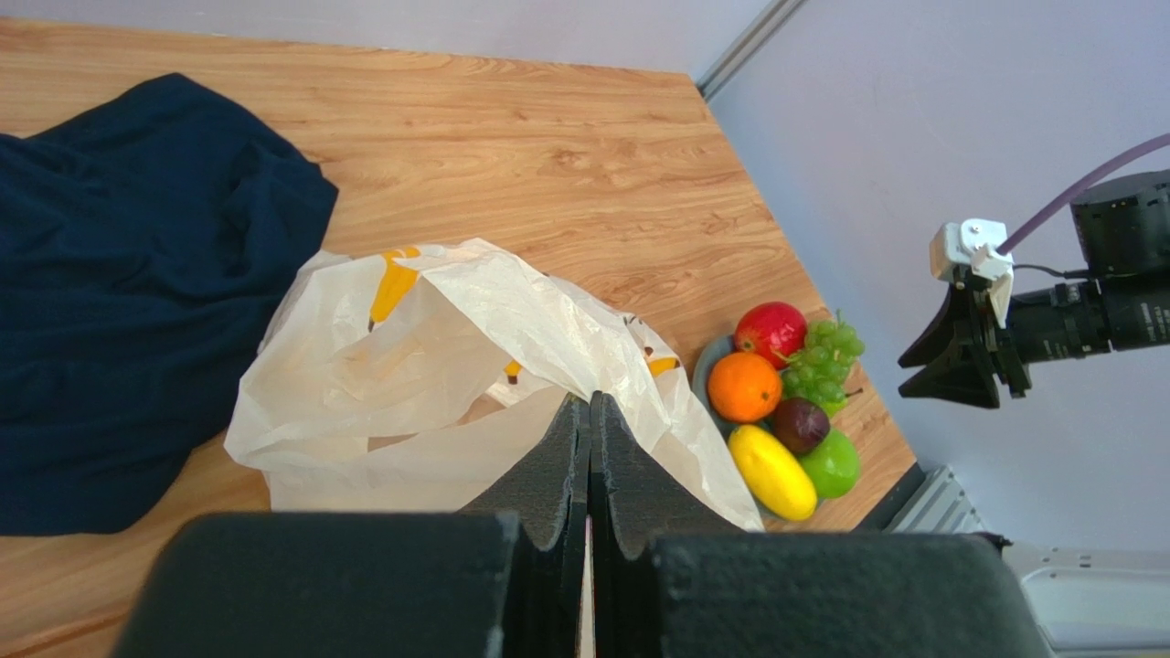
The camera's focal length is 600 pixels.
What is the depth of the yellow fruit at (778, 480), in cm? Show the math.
Real size ≈ 11.5 cm
Edge pixels: (734, 431), (810, 516)
Size in the image = √((810 − 734)² + (516 − 431)²) = 114 px
Distance from the camera = focal length × real size ÷ size in the image = 600 × 11.5 ÷ 114 = 60.5 cm
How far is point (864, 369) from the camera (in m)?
0.933
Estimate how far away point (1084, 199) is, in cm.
40.6
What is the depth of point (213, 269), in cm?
41.9
